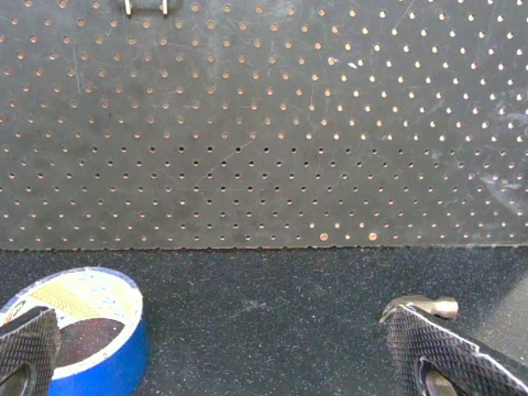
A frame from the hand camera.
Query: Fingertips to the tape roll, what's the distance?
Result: roughly 0.204 metres
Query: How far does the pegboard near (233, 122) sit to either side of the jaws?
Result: right: 0.002 metres
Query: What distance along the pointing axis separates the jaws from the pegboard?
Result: roughly 0.238 metres
